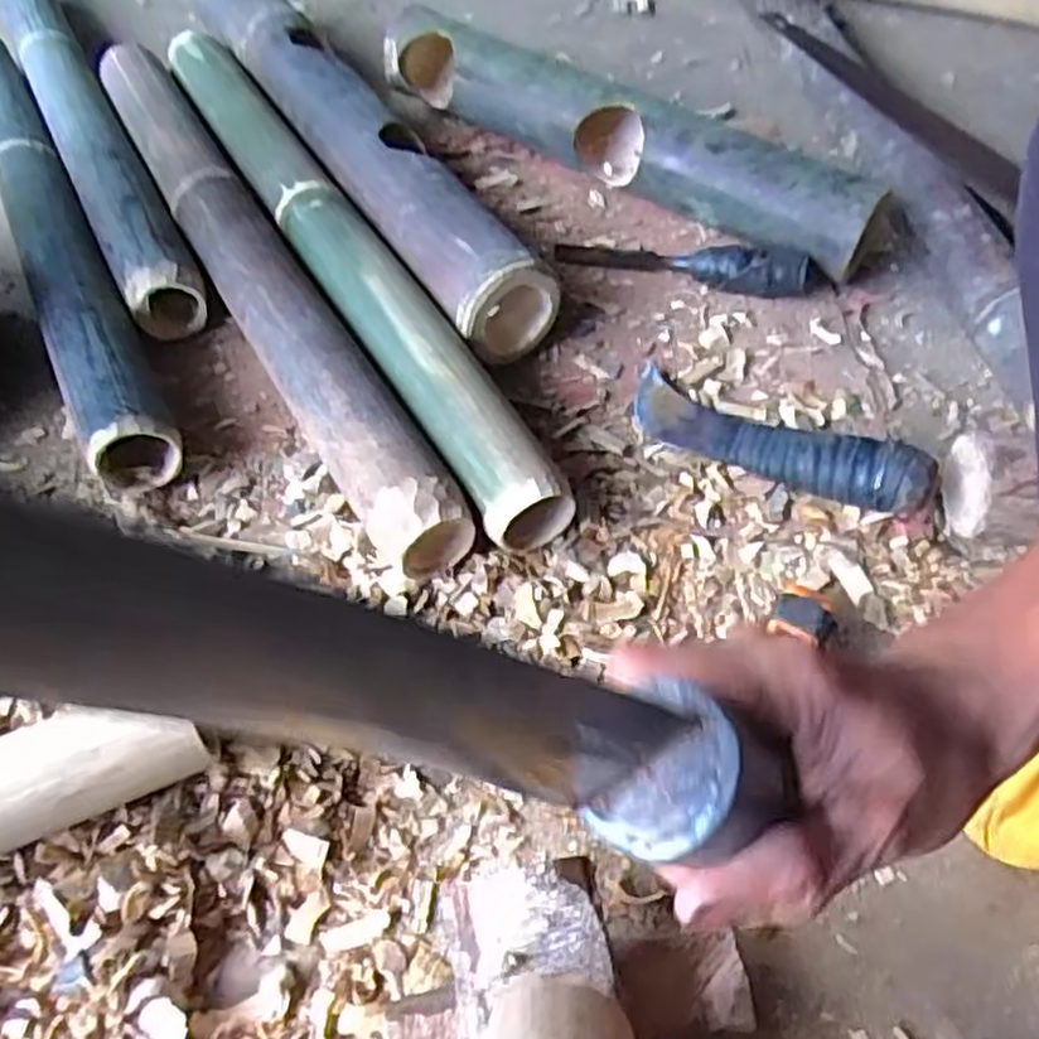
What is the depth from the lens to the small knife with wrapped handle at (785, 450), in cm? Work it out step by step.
Edge pixels: (634, 398), (934, 494)
Real span parallel to the image plane ~ 21.3 cm
Apparent span = sqrt((934 - 634)**2 + (494 - 398)**2) = 315 px
Focal length ~ 860 px
Distance from the camera = focal length * real span / apparent span = 860 * 21.3 / 315 = 58.2 cm
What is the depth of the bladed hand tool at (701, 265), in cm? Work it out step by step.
Edge pixels: (555, 254), (815, 276)
Real span parallel to the image plane ~ 21.1 cm
Apparent span = sqrt((815 - 555)**2 + (276 - 254)**2) = 261 px
Distance from the camera = focal length * real span / apparent span = 860 * 21.1 / 261 = 69.5 cm
